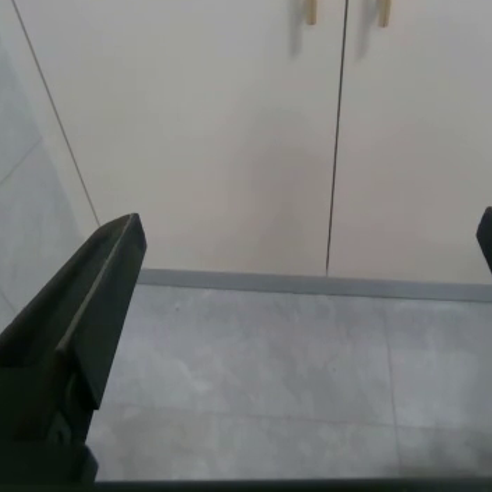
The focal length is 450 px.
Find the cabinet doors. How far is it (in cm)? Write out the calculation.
Location: (254, 116)
Edge pixels: (66, 133), (335, 133)
Span in the image = 335 − 66 = 269 px
Actual span ≈ 40.7 cm
Depth = focal length × actual span ÷ span in the image = 450 × 40.7 ÷ 269 = 68.1 cm
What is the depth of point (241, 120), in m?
0.643
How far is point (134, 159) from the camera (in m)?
0.708
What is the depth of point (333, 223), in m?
0.769
